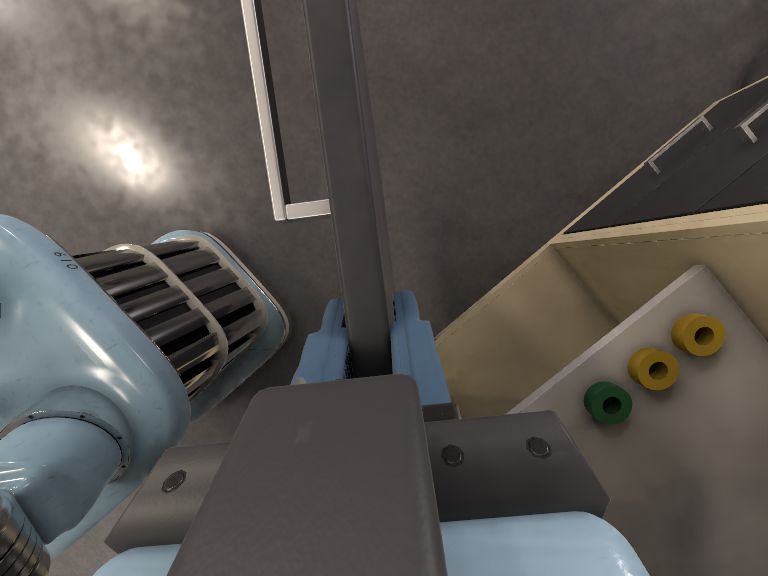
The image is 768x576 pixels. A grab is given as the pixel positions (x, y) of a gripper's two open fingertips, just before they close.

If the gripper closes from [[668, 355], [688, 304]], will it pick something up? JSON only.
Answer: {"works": false, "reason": "slips"}

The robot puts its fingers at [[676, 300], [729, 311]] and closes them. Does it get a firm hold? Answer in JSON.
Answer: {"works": false, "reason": "misses"}

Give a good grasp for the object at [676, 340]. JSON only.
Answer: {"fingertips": [[684, 359], [702, 307]]}

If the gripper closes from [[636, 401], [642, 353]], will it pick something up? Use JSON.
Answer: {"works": false, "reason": "finger_hits_object"}

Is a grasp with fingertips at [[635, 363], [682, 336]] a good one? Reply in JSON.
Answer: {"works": false, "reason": "finger_hits_object"}

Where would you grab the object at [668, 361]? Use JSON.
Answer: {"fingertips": [[636, 390], [661, 343]]}

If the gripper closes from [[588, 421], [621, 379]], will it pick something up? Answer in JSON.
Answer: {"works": true}

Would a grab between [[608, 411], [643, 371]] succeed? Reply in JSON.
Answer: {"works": false, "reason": "finger_hits_object"}

